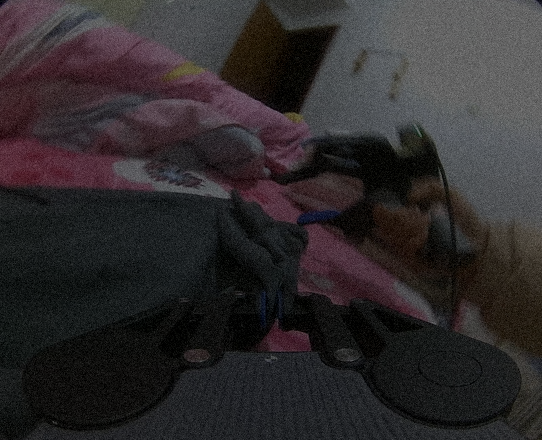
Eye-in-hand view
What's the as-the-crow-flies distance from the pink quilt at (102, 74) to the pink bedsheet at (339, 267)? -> About 55.5 cm.
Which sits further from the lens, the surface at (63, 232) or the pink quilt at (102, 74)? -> The pink quilt at (102, 74).
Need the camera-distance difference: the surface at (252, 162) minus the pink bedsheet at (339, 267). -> About 22.4 cm.
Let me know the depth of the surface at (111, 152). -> About 41.9 cm.
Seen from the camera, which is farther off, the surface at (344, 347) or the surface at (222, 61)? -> The surface at (222, 61).
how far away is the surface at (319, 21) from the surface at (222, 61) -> About 117.9 cm.
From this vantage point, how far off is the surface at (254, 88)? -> About 250.7 cm.
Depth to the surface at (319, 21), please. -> About 211.4 cm.
